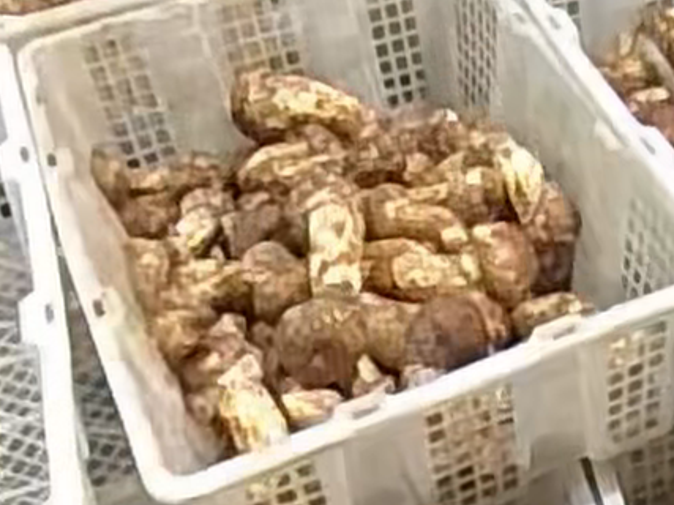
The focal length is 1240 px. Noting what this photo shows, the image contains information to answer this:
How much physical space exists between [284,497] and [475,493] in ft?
0.437

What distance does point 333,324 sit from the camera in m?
0.788

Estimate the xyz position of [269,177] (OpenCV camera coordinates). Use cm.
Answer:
(-4.7, -5.6, 95.6)

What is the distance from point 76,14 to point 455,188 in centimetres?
31.1

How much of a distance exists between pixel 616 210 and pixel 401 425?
24.6 cm

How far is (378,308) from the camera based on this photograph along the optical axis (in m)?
0.860

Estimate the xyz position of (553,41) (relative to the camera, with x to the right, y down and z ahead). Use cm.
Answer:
(15.6, -15.4, 89.6)

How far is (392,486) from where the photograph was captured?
0.757 metres

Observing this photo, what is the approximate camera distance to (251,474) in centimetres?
67.0

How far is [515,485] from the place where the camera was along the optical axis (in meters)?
0.794

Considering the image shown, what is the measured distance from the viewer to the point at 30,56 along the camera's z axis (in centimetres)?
95.2

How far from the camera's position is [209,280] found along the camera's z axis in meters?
0.856

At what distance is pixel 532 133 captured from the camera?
921 mm

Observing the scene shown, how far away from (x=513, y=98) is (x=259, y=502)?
0.380m

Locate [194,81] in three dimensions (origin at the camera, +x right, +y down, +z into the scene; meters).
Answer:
(-0.105, -0.132, 1.010)

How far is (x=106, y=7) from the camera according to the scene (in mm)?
981

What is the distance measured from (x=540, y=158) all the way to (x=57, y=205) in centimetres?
33.2
